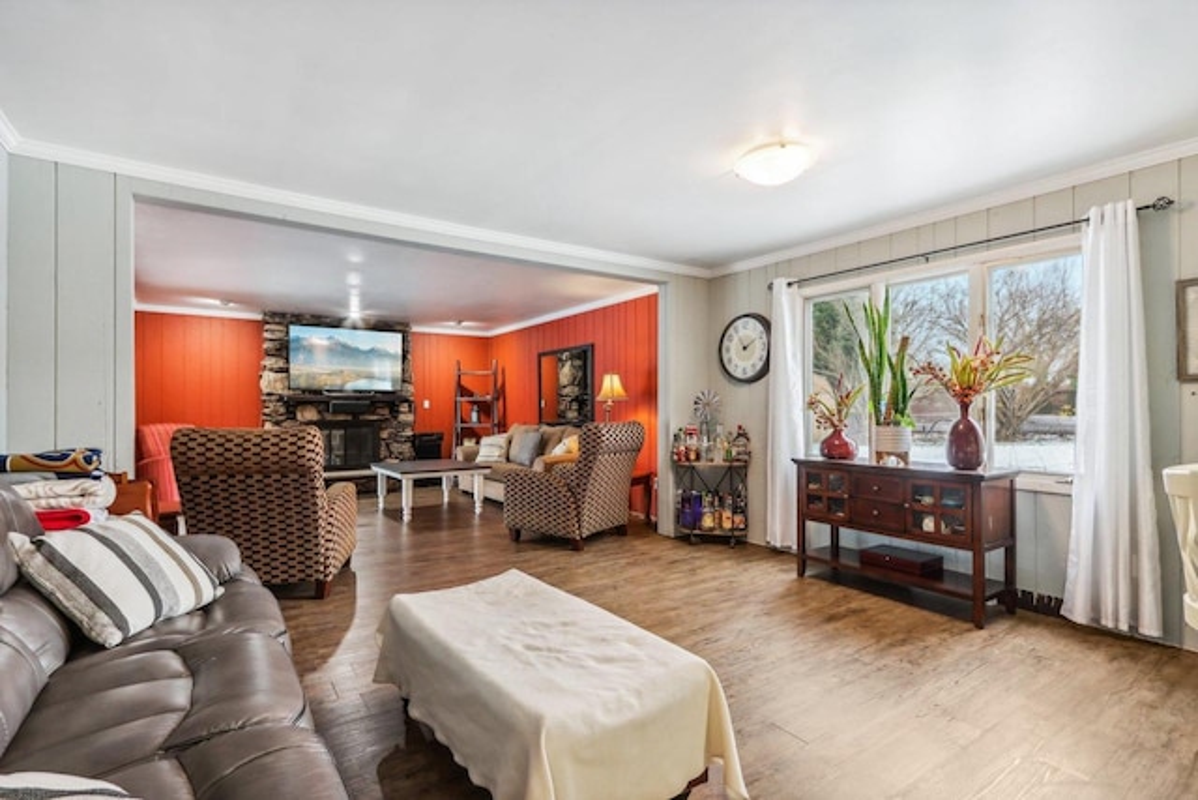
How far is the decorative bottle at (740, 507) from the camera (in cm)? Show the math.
Opposite edges: (739, 485), (739, 531)
True size ≈ 39.0 cm
Apparent size = 531 - 485 = 46 px
Focal length ≈ 600 px
Distance = focal length * true size / apparent size = 600 * 39.0 / 46 = 508.7 cm
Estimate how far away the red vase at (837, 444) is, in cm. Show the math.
Opposite edges: (819, 448), (855, 448)
True size ≈ 23.5 cm
Apparent size = 855 - 819 = 36 px
Distance = focal length * true size / apparent size = 600 * 23.5 / 36 = 391.7 cm
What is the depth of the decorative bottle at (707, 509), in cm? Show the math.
Opposite edges: (707, 492), (707, 531)
True size ≈ 32.3 cm
Apparent size = 531 - 492 = 39 px
Distance = focal length * true size / apparent size = 600 * 32.3 / 39 = 496.9 cm
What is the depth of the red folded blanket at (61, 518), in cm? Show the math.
Opposite edges: (37, 521), (94, 517)
True size ≈ 20.6 cm
Apparent size = sqrt((94 - 37)^2 + (521 - 517)^2) = 57 px
Distance = focal length * true size / apparent size = 600 * 20.6 / 57 = 216.8 cm
